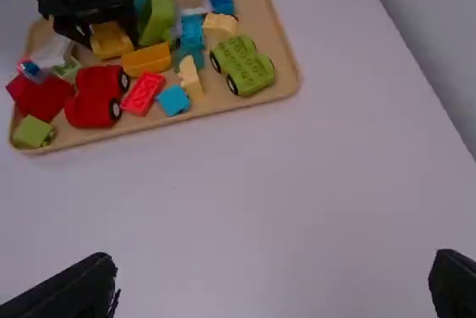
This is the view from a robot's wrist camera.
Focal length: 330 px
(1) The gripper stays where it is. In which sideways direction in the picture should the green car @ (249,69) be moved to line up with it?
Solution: right
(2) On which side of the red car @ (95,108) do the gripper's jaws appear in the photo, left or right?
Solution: right
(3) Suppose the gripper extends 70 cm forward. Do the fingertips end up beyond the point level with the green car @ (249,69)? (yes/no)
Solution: yes
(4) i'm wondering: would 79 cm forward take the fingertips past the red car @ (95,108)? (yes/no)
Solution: yes
